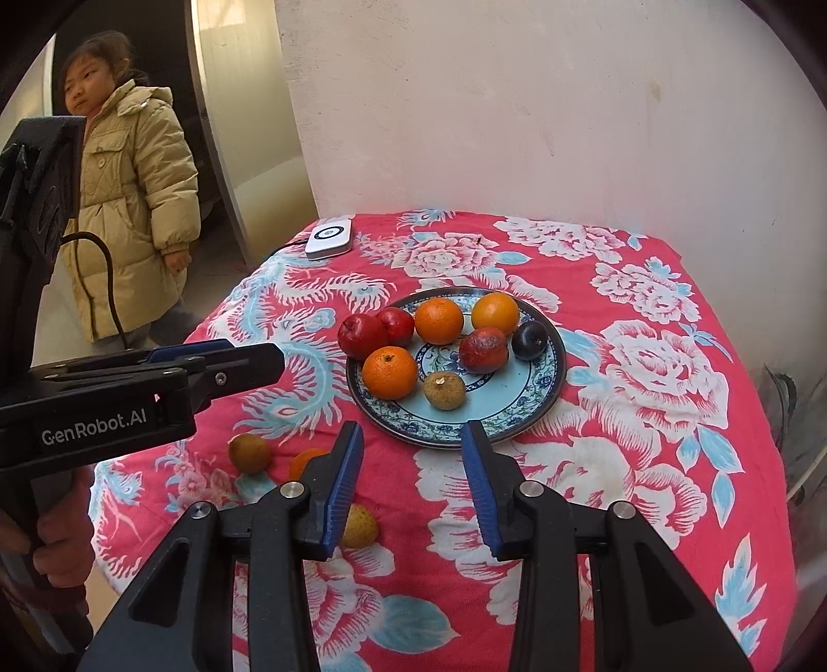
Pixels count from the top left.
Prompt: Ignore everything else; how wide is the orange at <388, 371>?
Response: 1.3 in

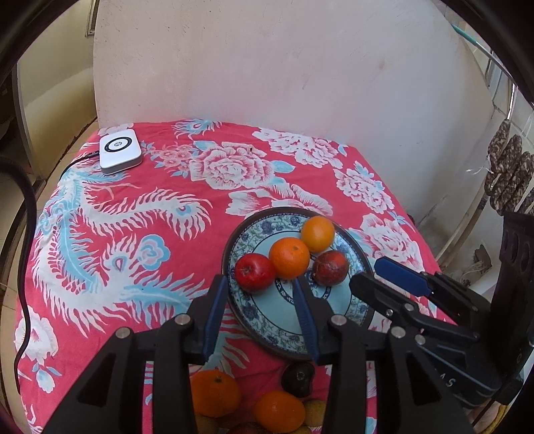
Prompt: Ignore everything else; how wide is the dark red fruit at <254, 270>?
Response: 1.1 in

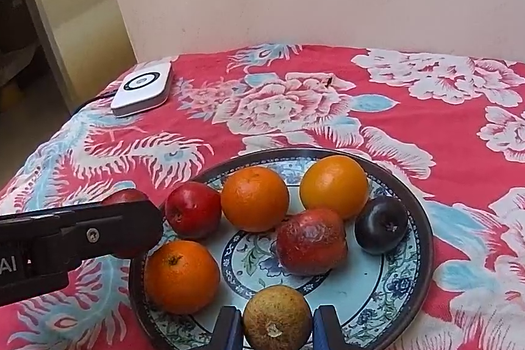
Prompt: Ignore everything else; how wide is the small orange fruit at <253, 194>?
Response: 1.4 in

